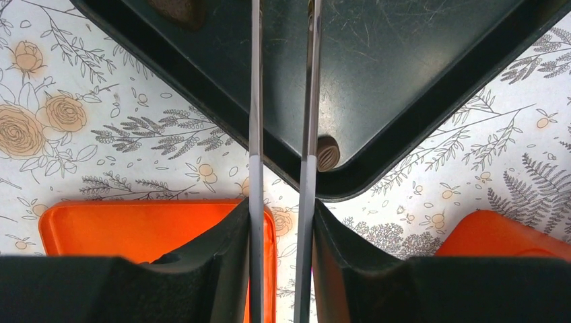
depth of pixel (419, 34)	19.5 cm
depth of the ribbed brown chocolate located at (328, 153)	21.0 cm
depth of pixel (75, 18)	18.1 cm
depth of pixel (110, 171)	22.1 cm
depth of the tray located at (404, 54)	19.9 cm
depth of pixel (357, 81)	20.5 cm
